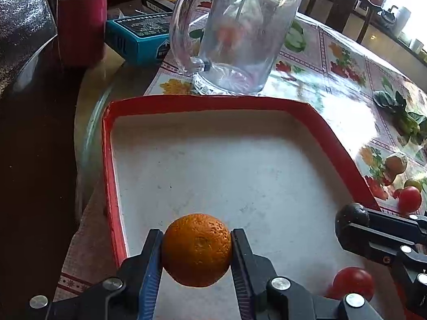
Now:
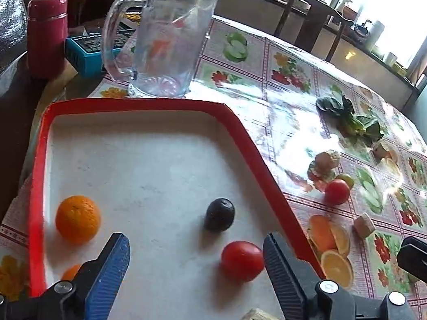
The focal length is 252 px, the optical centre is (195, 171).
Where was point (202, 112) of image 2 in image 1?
[285, 112]
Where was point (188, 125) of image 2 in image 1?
[272, 127]
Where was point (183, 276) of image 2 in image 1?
hidden
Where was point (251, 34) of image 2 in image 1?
[305, 21]
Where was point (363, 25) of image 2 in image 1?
[390, 11]
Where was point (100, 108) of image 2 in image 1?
[171, 107]
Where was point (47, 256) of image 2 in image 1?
hidden
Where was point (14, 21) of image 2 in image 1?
[34, 6]
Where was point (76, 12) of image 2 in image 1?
out of view
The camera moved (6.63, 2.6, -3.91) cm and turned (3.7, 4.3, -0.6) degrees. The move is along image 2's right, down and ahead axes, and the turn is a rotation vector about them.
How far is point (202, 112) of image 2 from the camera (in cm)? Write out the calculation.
Same point in image 1: (285, 112)
Lens distortion: too large to triangulate
Estimated depth ≈ 29.1 cm
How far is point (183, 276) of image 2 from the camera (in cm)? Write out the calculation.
Same point in image 1: hidden, so can't triangulate
Estimated depth ≈ 17.6 cm
